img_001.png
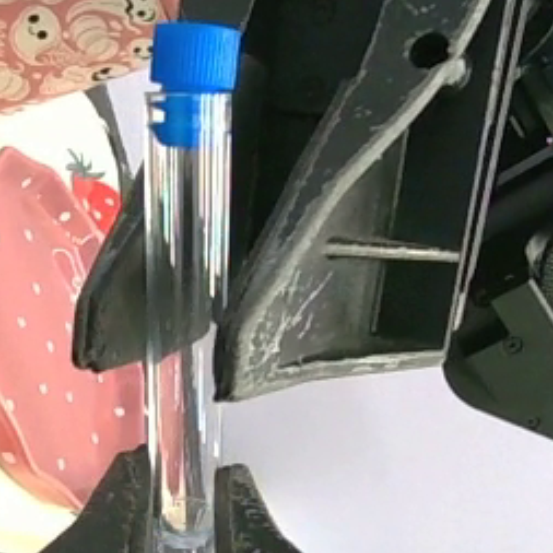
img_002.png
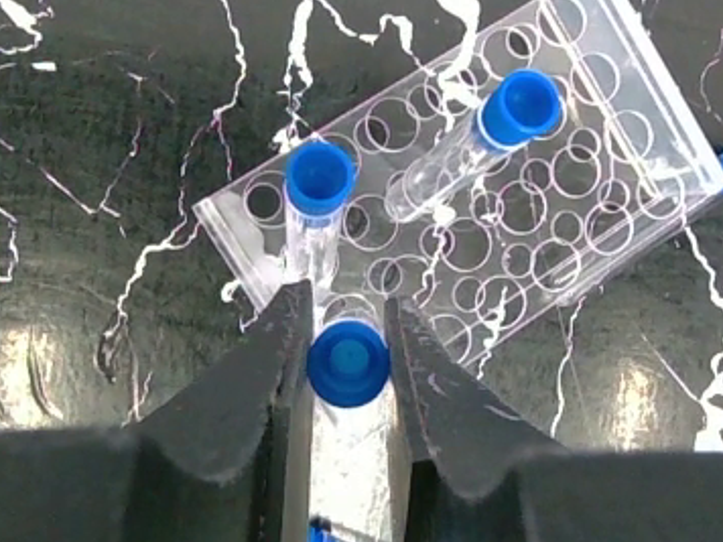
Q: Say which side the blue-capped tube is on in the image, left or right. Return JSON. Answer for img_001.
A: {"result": "left"}
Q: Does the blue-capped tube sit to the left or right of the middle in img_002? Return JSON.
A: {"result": "right"}
